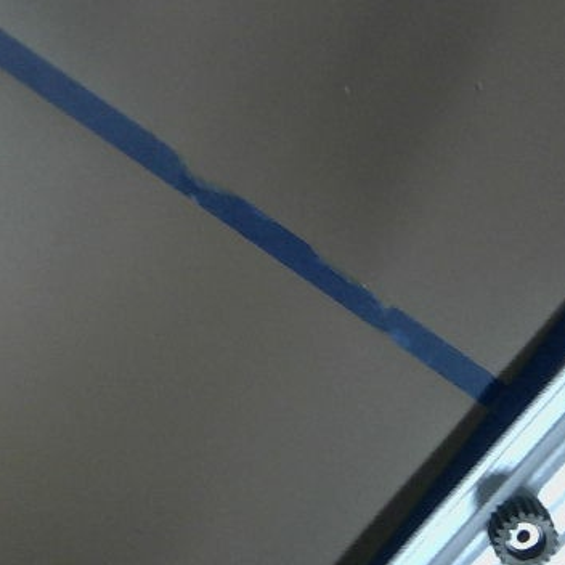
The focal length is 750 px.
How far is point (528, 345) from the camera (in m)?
0.243
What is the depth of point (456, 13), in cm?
22.5
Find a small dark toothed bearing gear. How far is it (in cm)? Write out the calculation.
Pixel: (524, 536)
Opposite edges: (493, 547), (549, 519)
Size in pixels = sqrt((549 - 493)^2 + (547 - 519)^2) = 63 px
Actual size ≈ 2.0 cm
Distance = focal length * actual size / size in pixels = 750 * 2.0 / 63 = 23.8 cm
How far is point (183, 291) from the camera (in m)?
0.241
